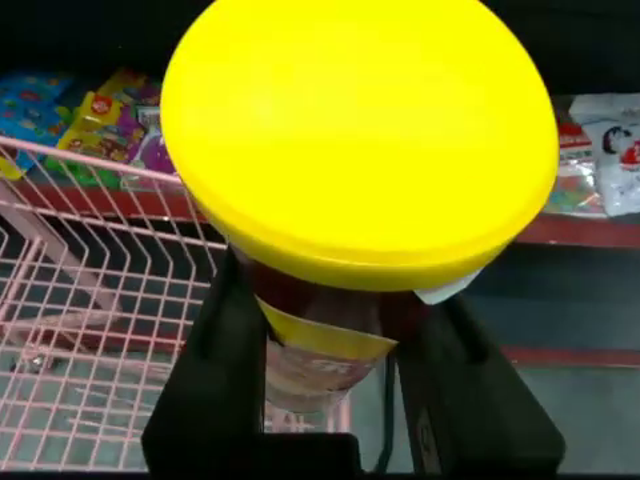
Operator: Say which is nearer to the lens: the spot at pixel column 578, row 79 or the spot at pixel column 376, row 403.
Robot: the spot at pixel column 578, row 79
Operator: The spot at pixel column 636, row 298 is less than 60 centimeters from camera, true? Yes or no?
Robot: no
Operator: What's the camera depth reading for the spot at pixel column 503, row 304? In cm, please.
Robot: 104 centimeters
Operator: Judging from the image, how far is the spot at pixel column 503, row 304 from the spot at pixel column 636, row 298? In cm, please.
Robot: 36 centimeters
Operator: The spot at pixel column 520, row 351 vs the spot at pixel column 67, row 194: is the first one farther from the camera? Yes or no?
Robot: yes
